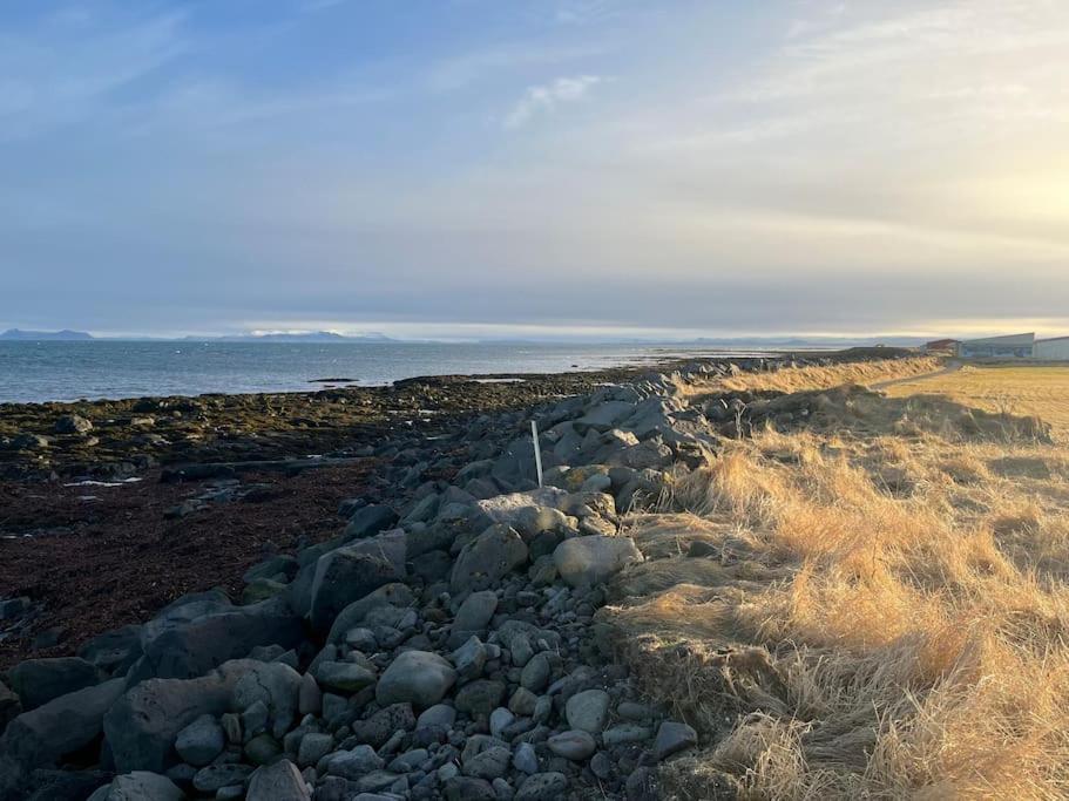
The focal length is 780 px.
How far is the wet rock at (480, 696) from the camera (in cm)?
373.0
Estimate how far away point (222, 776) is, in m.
3.555
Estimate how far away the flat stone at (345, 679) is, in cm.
401.4
